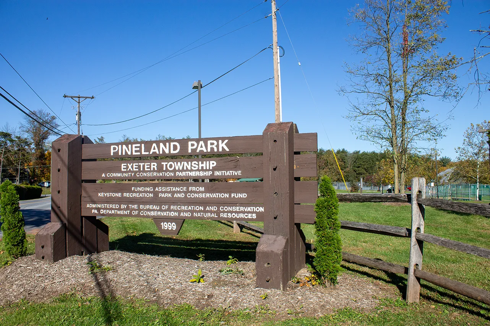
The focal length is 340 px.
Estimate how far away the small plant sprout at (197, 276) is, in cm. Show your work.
Endpoints: (189, 280), (204, 280)
True size ≈ 22.9 cm
Size in the image = 204 − 189 = 15 px
Distance from the camera = focal length × true size / size in the image = 340 × 22.9 / 15 = 519.1 cm
